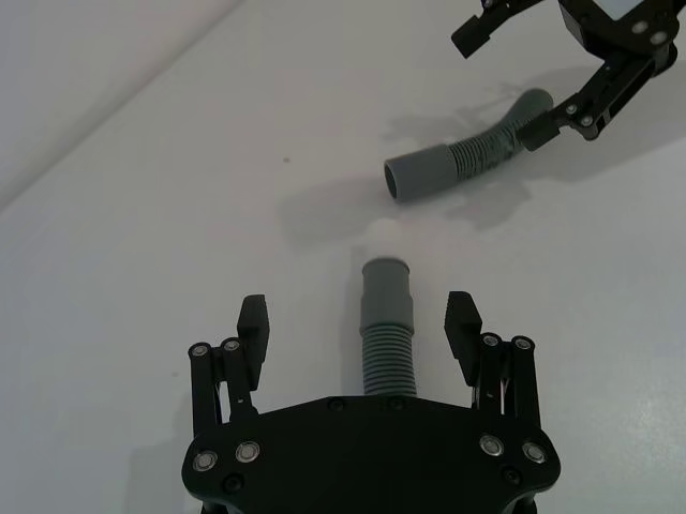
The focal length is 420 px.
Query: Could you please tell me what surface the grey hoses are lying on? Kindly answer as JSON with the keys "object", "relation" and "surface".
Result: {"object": "grey hoses", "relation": "on", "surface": "plain white surface"}
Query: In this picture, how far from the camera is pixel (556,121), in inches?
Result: 7.8 inches.
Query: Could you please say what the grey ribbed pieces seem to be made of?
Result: Flexible plastic or rubber
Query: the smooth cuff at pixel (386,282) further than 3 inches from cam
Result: Yes.
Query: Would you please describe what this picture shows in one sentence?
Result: Two black robotic grippers are positioned near grey ribbed hose pieces on a plain, pale surface.
